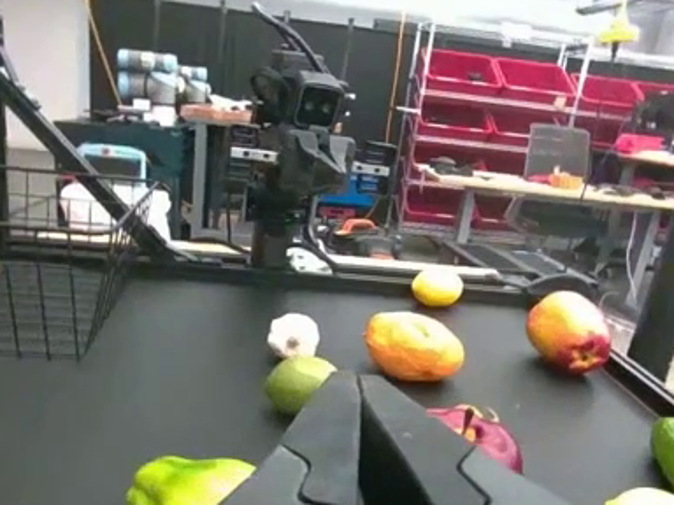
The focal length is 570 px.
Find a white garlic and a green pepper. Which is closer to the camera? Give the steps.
White garlic: pixel (293, 330), depth ≈ 53.1 cm
Green pepper: pixel (181, 484), depth ≈ 28.2 cm
Compare the depths: 28.2 < 53.1
Closer: green pepper
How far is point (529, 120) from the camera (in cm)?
435.1
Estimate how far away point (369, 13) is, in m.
4.29
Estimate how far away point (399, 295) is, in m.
0.77
